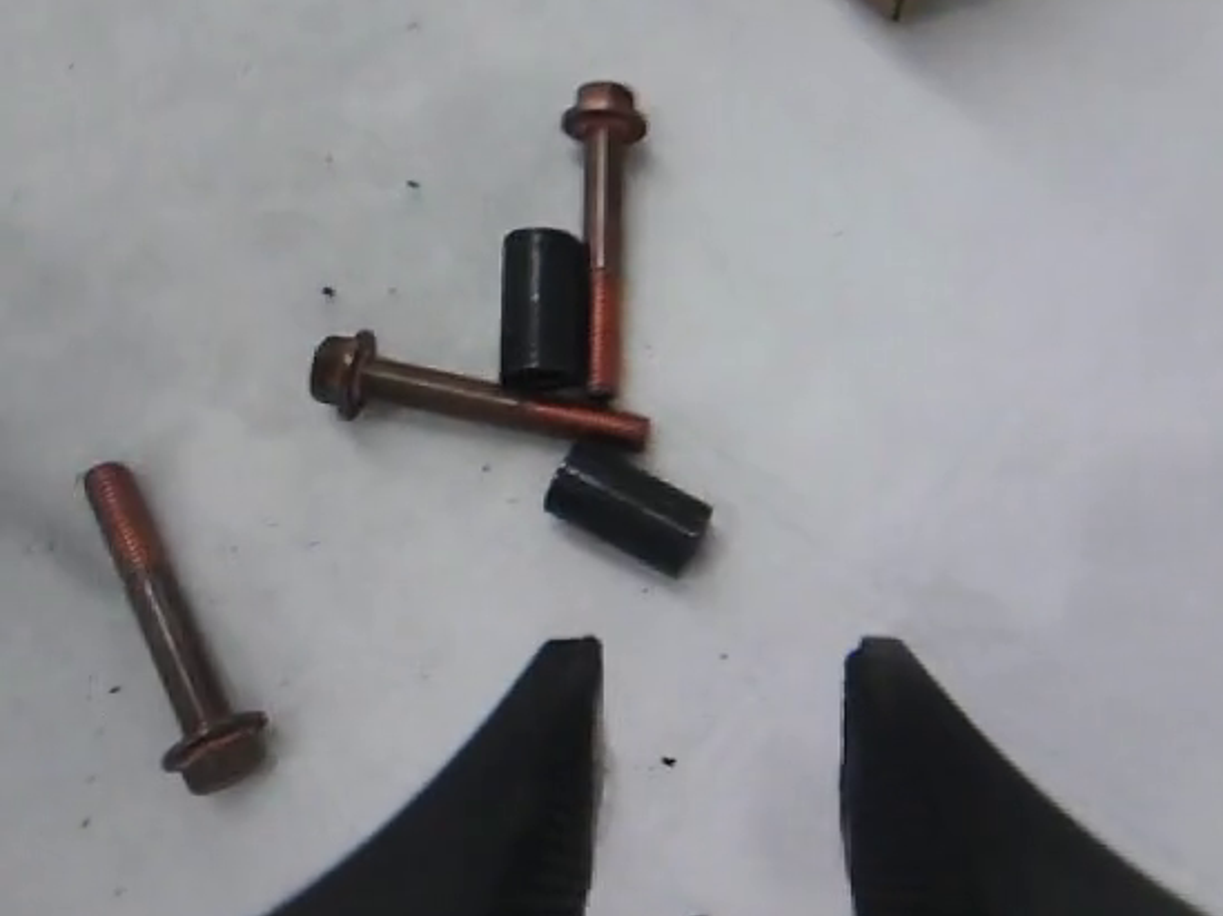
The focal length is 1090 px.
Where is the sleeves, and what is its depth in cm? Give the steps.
Position in the image: (631, 507)
Opposite edges: (560, 467), (702, 542)
Size in the image = sqrt((702 - 560)**2 + (542 - 467)**2) = 161 px
True size ~ 3.6 cm
Depth = focal length * true size / size in the image = 1090 * 3.6 / 161 = 24.4 cm
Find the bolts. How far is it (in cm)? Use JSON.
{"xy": [602, 244], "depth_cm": 26.1}
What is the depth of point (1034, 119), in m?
0.283
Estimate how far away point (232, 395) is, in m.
0.261
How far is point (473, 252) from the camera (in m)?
0.270
